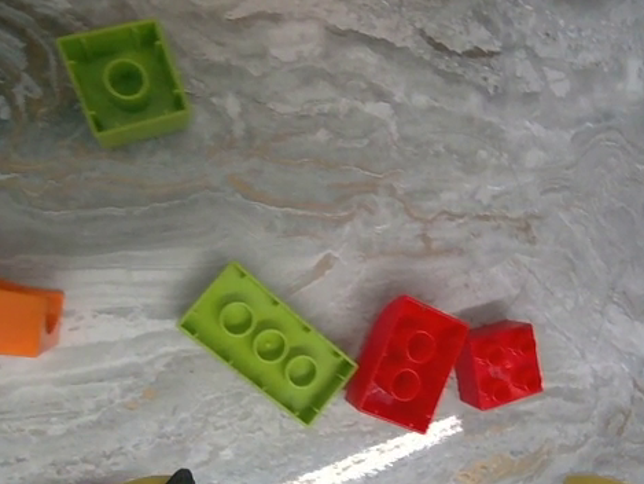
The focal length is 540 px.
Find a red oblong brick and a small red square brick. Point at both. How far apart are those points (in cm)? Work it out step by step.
Red oblong brick: pixel (404, 363), depth ≈ 21.1 cm
Small red square brick: pixel (500, 365), depth ≈ 22.8 cm
Gap in the image plane ≈ 4.2 cm
Depth gap = 22.8 - 21.1 = 1.7 cm
Straight-line distance = √(gap in the image plane² + depth gap²) = √(4.2² + 1.7²) = 4.5 cm
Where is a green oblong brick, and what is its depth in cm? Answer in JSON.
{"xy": [265, 341], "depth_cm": 20.6}
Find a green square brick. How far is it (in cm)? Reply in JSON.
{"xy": [124, 81], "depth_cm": 17.6}
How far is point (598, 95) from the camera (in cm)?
26.0
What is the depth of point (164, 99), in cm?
17.9
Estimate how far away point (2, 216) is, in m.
0.183
